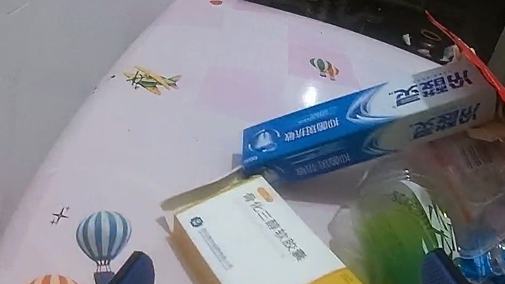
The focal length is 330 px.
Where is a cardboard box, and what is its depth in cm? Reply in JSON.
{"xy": [370, 124], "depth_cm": 22.6}
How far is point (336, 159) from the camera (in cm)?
24.5
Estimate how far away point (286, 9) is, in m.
1.557
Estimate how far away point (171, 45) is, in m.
0.413
